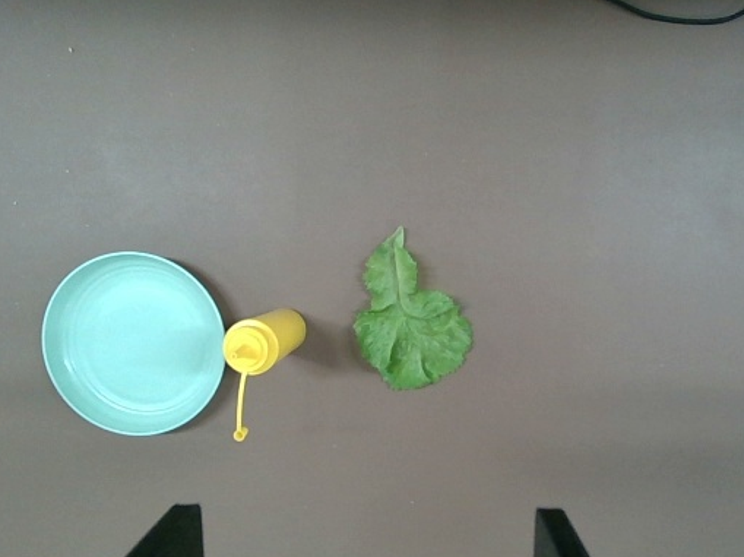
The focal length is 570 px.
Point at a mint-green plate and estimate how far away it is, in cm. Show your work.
Position in the image: (133, 326)
Edges: (133, 252), (133, 434)
Apparent span = 434 − 252 = 182 px
Real span ≈ 19.8 cm
Distance = focal length × real span ÷ apparent span = 570 × 19.8 ÷ 182 = 62.0 cm
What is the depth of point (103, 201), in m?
0.607
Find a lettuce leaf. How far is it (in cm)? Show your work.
Position in the image: (412, 334)
Edges: (365, 268), (442, 375)
Apparent span = √((442 − 365)² + (375 − 268)²) = 132 px
Real span ≈ 14.1 cm
Distance = focal length × real span ÷ apparent span = 570 × 14.1 ÷ 132 = 60.9 cm
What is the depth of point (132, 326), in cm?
61.5
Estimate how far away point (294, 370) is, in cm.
62.4
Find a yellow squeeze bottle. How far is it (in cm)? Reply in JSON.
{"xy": [256, 342], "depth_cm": 46.7}
